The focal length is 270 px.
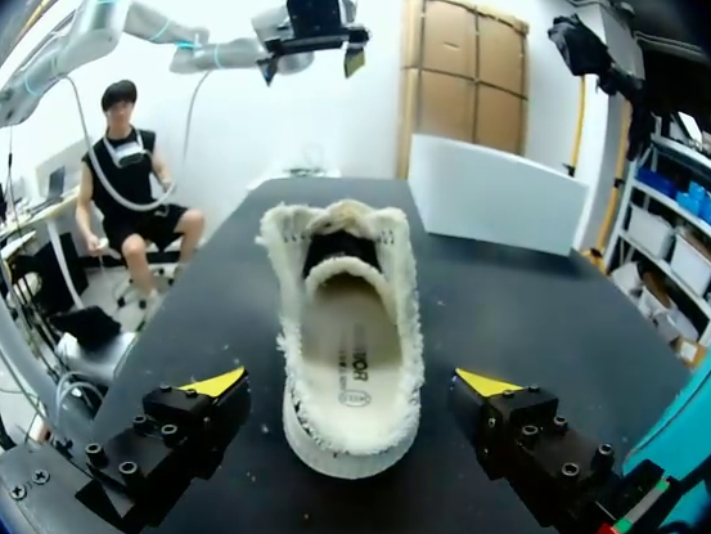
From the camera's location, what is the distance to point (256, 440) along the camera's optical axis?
127 millimetres

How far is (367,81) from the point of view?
1288mm

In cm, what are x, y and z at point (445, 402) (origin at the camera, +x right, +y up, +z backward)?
(6.1, -8.9, -15.9)

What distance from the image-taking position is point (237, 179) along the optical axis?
5.102ft

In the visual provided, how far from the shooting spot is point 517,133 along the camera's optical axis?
1.318m

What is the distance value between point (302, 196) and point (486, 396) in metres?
0.553

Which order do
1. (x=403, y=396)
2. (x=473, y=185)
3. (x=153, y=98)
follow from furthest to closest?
(x=153, y=98) > (x=473, y=185) > (x=403, y=396)

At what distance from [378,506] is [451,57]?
1718 millimetres

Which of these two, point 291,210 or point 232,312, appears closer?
point 291,210

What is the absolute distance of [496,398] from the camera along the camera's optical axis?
0.228ft

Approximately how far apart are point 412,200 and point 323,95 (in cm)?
115.9

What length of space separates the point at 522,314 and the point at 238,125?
1717 millimetres

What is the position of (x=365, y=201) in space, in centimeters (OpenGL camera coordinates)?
(2.1, 13.4, -54.5)

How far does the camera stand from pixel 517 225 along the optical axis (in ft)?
1.269

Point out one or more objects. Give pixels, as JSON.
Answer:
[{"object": "shoe", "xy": [346, 348]}]

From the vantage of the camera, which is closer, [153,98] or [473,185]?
[473,185]

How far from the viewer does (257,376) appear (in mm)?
170

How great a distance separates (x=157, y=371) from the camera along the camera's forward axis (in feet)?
0.515
